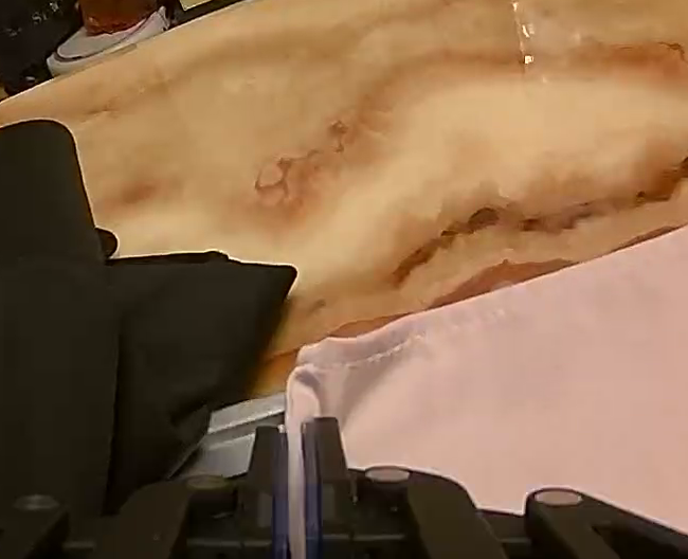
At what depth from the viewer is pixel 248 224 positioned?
10.82 inches

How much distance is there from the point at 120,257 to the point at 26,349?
13.0 centimetres

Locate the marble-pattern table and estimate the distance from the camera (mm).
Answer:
[658, 48], 278 mm

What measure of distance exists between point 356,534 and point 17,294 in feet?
0.333

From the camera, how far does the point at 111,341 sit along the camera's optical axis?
0.558 feet

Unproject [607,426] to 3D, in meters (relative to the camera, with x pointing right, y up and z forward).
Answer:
(0.055, -0.031, 0.155)

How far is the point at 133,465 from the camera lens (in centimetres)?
16.4

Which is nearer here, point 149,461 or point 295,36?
point 149,461

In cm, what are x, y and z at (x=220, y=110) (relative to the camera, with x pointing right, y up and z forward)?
(-5.4, 7.5, 34.0)

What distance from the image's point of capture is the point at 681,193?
0.224 meters

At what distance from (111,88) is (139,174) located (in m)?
0.097

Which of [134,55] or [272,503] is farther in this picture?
[134,55]

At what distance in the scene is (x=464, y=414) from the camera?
0.549 ft

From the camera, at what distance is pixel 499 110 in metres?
0.279

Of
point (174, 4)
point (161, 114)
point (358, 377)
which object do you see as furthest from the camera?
point (174, 4)

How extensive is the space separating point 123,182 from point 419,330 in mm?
184

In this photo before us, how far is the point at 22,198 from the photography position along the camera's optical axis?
20.3 cm

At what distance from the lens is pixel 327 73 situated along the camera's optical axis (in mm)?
334
